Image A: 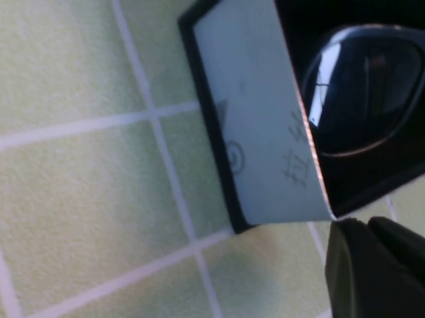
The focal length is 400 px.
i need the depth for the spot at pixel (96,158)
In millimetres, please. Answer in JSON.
{"result_mm": 113}
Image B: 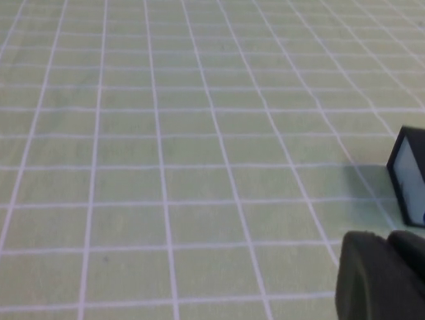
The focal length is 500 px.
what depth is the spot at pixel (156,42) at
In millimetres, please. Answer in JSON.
{"result_mm": 537}
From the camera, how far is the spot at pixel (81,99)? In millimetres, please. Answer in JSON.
{"result_mm": 428}
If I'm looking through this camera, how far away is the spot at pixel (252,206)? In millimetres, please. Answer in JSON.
{"result_mm": 332}
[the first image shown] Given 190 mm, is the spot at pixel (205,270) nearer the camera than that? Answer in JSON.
{"result": true}
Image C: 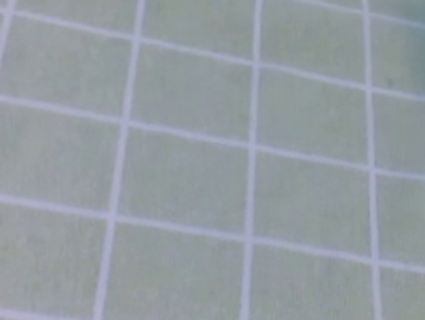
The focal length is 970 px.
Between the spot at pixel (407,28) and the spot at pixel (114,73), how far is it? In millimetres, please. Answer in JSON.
{"result_mm": 135}
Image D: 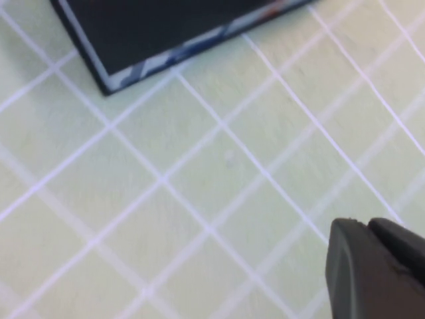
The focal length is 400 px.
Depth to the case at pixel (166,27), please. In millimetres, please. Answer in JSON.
{"result_mm": 193}
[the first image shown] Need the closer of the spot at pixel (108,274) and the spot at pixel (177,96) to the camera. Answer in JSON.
{"result": "spot at pixel (108,274)"}
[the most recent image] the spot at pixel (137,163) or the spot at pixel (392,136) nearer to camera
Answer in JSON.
{"result": "spot at pixel (137,163)"}
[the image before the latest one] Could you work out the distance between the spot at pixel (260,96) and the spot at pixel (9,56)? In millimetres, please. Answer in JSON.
{"result_mm": 96}
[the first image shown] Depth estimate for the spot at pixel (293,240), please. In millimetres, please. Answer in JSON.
{"result_mm": 145}
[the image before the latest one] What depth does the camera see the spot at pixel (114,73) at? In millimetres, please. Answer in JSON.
{"result_mm": 371}
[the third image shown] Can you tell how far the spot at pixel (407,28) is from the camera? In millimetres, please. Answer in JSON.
{"result_mm": 421}
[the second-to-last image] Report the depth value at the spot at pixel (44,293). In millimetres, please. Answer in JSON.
{"result_mm": 318}
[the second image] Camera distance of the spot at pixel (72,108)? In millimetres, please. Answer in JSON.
{"result_mm": 414}
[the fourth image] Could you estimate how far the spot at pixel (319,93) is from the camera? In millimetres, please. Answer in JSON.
{"result_mm": 253}
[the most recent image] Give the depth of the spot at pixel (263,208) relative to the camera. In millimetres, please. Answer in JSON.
{"result_mm": 240}
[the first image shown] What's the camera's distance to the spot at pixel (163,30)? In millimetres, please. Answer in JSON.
{"result_mm": 132}
